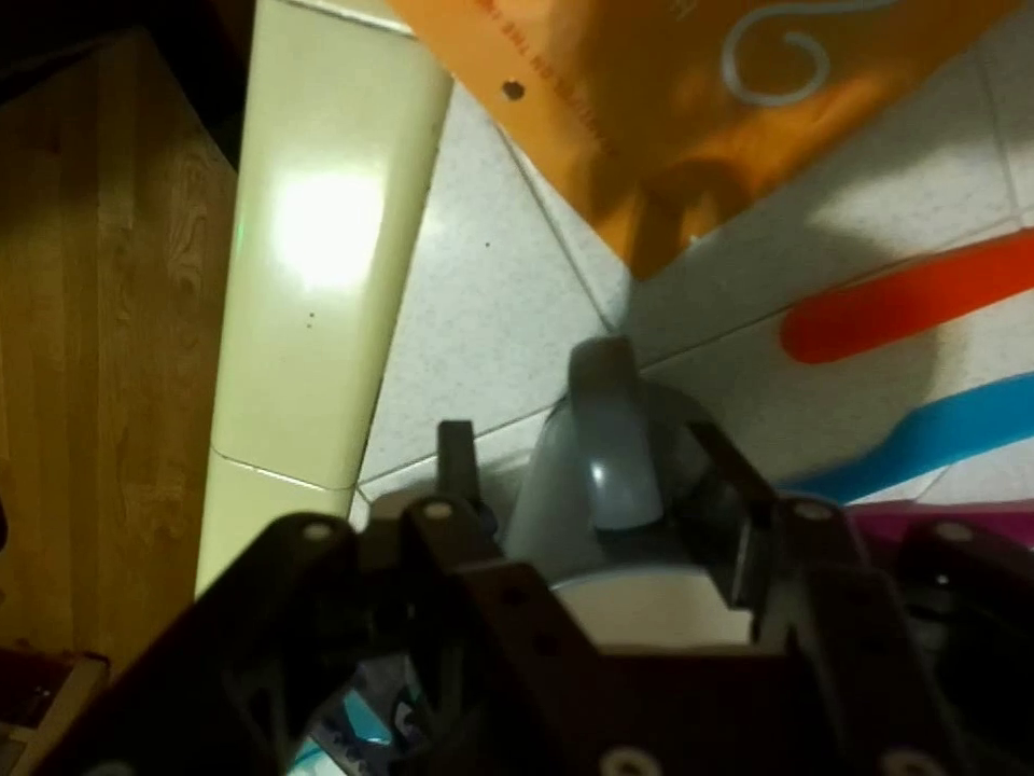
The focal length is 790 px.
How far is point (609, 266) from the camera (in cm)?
23.3
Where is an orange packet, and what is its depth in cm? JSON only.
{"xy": [703, 120], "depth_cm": 20.0}
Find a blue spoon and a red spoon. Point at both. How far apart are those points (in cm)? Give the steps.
Blue spoon: at (984, 426), depth ≈ 24.2 cm
Red spoon: at (941, 291), depth ≈ 22.1 cm
Gap across the image ≈ 4.7 cm
Depth gap = 24.2 - 22.1 = 2.1 cm
Distance = sqrt(gap across the image^2 + depth gap^2) = sqrt(4.7^2 + 2.1^2) = 5.1 cm
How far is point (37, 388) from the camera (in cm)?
148.1
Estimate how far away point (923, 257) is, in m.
0.220
